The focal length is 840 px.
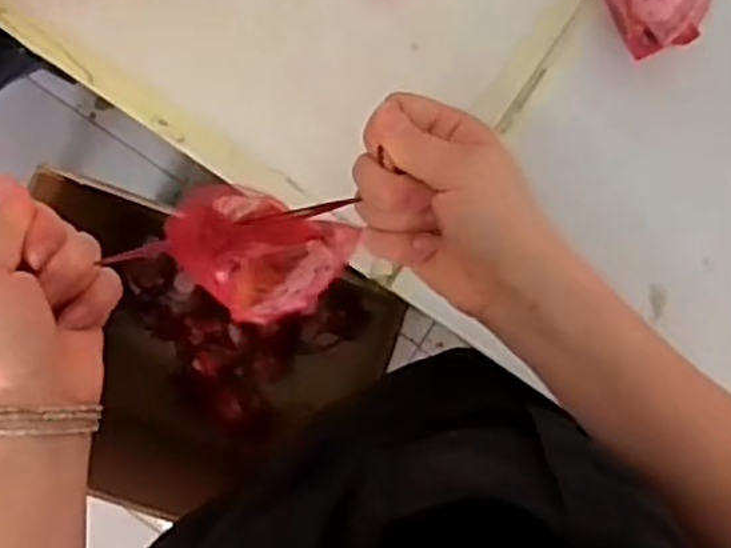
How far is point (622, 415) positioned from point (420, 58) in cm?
35.0

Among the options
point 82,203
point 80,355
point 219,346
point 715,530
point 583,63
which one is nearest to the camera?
point 715,530

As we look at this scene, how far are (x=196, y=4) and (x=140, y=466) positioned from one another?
87.8 centimetres

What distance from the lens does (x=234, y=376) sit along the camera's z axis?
4.382 ft

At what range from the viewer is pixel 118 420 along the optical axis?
1.313 meters

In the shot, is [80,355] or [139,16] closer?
[80,355]

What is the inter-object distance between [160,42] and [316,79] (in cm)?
11.9

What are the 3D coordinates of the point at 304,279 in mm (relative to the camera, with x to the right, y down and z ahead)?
(-30, 2, 424)

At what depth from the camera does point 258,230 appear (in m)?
0.389

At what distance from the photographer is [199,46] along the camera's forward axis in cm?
62.9

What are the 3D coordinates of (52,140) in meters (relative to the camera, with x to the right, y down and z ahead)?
(-0.498, -0.215, 1.367)

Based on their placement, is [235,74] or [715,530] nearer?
[715,530]

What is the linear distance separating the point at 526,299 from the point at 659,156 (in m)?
0.317

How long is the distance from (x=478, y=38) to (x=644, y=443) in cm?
37.0

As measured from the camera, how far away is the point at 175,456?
1331mm

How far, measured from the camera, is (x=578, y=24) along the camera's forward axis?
24.53 inches

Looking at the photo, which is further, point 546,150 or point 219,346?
point 219,346

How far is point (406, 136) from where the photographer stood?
1.220 ft

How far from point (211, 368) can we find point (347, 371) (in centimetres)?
21.0

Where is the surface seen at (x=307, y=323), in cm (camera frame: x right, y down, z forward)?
(-9.0, 7.7, 134.3)

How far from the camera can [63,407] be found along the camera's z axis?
0.364 meters

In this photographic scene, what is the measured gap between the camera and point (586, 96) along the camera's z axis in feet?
2.034

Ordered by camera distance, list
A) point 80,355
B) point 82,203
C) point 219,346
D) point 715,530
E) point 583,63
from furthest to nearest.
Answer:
point 219,346 → point 82,203 → point 583,63 → point 80,355 → point 715,530
